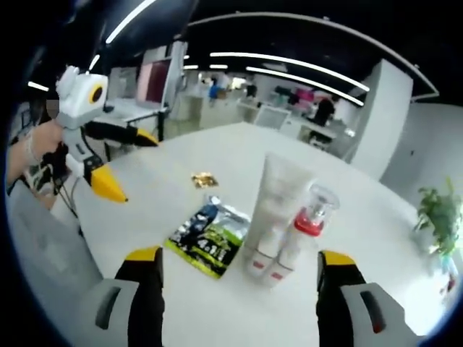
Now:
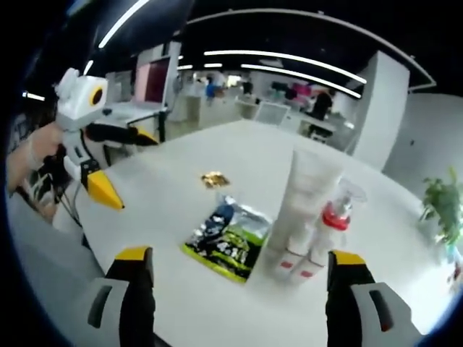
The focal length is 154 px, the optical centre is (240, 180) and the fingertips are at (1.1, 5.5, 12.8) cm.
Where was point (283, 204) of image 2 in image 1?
[256, 207]
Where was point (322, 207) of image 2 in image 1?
[296, 212]
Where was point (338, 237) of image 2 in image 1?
[307, 242]
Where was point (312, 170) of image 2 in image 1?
[283, 175]
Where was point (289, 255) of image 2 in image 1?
[260, 256]
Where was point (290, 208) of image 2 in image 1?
[262, 211]
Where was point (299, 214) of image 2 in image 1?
[270, 217]
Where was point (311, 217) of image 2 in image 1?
[282, 221]
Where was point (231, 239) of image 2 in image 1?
[212, 237]
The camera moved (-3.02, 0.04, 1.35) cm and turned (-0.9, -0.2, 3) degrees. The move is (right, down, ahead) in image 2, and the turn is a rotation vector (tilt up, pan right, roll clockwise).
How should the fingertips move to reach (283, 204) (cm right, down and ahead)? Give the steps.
Match in image 1: (256, 207)
Lens distortion: small
With the camera's turn undone = (256, 207) rotated by (0.9, 0.2, -3) degrees = (258, 204)
Shift in x = 258 - 283 = -25 px
Pixels from centre = 258 - 240 = 18 px
Depth = (focal length * move right - pixels from centre * move ahead) / shift = (154 * (-3.02) - 18 * 1.35) / (-25) = (-465.08 - 24.3) / (-25) = -489.38 / (-25) = 19.6 cm
Right of the camera ~ 5.6 cm
Down from the camera ~ 3.3 cm
Offset = (right, down, depth) - fingertips = (5.6, 3.3, 19.6) - (1.1, 5.5, 12.8) = (4.5, -2.2, 6.8) cm
Would the fingertips close on that exact spot? no
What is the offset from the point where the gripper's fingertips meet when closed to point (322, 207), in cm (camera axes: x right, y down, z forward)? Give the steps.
Match in image 1: (296, 212)
Lens distortion: too large to triangulate
Depth by eye ~ 16.1 cm
Right of the camera ~ 9.6 cm
Down from the camera ~ 3.2 cm
Offset = (right, down, depth) - fingertips = (9.6, 3.2, 16.1) - (1.1, 5.5, 12.8) = (8.5, -2.3, 3.3) cm
Would the fingertips close on that exact spot? no
